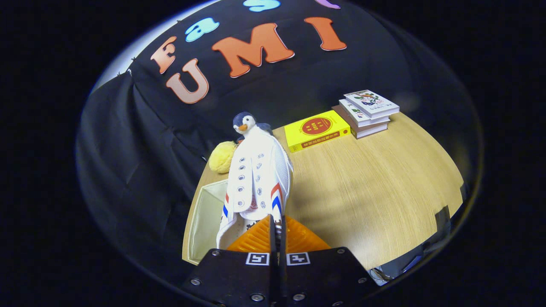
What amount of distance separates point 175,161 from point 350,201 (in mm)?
1064

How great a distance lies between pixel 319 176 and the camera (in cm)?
42.0

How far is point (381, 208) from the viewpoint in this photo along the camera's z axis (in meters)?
0.262

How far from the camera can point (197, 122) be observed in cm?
81.0

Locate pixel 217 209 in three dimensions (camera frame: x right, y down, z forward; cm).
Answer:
(-18.3, 17.4, 37.3)

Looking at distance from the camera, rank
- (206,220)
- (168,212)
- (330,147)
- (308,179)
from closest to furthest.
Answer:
1. (206,220)
2. (308,179)
3. (330,147)
4. (168,212)

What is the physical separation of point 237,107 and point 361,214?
0.813 m

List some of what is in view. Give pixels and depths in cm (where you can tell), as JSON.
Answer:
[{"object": "yellow fluffy ball", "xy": [222, 157], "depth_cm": 56.9}, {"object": "open storage box", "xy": [207, 217], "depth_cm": 31.9}, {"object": "white shoe", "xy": [258, 179]}, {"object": "yellow book", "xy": [316, 129], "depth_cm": 54.6}, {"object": "penguin plush toy", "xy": [247, 123], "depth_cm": 54.4}, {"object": "wooden table", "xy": [375, 187], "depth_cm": 31.2}]

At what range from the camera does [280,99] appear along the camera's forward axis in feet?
2.317

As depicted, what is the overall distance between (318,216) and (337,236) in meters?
0.081

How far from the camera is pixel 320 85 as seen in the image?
2.085 feet

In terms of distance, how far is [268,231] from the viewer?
4.17 inches

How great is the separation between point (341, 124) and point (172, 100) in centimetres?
100.3

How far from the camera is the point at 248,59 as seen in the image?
1.709 ft

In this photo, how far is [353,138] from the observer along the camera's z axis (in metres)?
0.484

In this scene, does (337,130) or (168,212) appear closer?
(337,130)

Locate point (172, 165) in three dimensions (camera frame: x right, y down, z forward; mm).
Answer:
(-778, 54, 821)

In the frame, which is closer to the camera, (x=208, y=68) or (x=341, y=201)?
(x=341, y=201)
